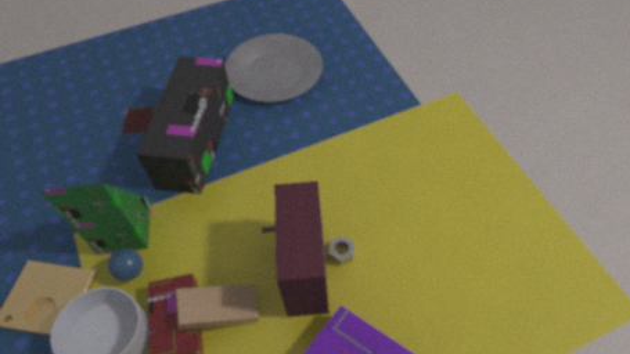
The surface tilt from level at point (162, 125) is 0°.
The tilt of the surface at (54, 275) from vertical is 90°.
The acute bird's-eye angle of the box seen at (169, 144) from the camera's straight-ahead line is 14°.
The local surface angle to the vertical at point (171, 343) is 90°.
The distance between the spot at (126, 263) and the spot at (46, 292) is 114 millimetres.
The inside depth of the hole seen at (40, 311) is 8 millimetres.
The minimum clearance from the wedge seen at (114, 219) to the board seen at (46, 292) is 26 millimetres.
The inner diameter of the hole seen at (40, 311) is 38 millimetres.
